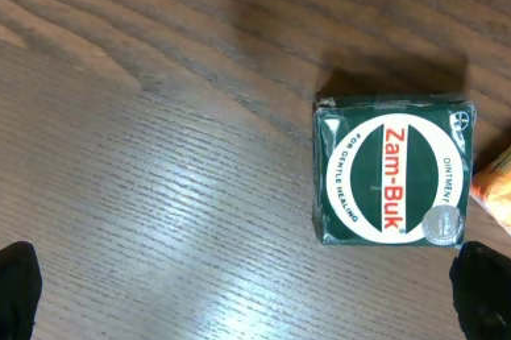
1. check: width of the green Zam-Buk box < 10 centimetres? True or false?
true
